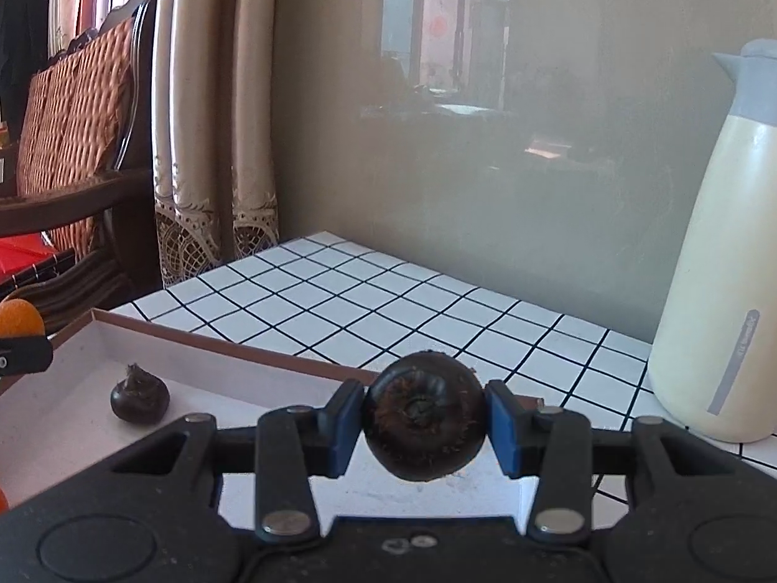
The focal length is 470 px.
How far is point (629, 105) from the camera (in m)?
0.371
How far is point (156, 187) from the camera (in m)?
0.586
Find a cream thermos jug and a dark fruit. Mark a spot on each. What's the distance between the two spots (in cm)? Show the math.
Cream thermos jug: pixel (766, 252), depth: about 22.7 cm
Dark fruit: pixel (423, 406), depth: about 12.8 cm
Gap in the image plane: about 21.4 cm
Depth gap = 22.7 - 12.8 = 9.9 cm
Total distance = sqrt(gap in the image plane^2 + depth gap^2) = sqrt(21.4^2 + 9.9^2) = 23.6 cm
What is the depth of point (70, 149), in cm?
78.6
